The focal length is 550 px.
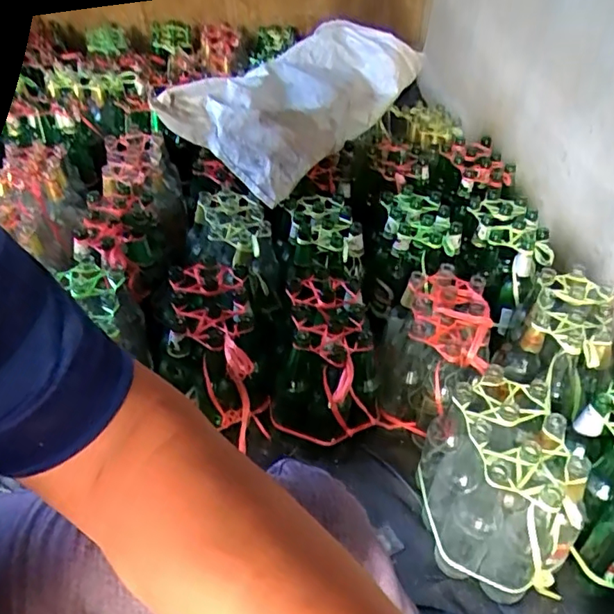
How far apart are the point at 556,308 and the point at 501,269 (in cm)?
19.8

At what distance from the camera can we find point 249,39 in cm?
193.8

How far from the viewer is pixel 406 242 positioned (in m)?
1.136

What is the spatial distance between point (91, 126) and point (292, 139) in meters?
0.646

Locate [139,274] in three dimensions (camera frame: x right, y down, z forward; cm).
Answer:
(-33.1, -6.4, 107.8)

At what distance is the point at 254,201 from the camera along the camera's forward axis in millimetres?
1171

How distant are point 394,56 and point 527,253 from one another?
590 millimetres

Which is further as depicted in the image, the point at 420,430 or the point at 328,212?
the point at 328,212

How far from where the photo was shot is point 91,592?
0.354 m

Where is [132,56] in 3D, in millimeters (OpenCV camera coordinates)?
(-551, -789, 1723)

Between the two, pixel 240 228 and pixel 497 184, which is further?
pixel 497 184

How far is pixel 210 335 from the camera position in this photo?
2.876 ft

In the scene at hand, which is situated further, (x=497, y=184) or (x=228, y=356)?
(x=497, y=184)

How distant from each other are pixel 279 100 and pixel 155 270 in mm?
511

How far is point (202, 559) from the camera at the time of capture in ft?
0.931

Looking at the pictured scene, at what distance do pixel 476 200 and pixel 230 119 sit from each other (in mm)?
572

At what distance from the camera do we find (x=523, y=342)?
0.991m

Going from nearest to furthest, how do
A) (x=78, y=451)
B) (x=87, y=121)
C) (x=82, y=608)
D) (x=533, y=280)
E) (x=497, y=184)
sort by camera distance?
(x=78, y=451) → (x=82, y=608) → (x=533, y=280) → (x=497, y=184) → (x=87, y=121)

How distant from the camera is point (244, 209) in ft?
3.849

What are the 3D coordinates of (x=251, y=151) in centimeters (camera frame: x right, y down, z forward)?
(-11.8, -33.4, 117.0)

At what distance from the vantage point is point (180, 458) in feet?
1.040

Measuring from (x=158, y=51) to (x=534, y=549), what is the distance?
1.768 meters

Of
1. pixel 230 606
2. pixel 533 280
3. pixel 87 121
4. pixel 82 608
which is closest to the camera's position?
pixel 230 606
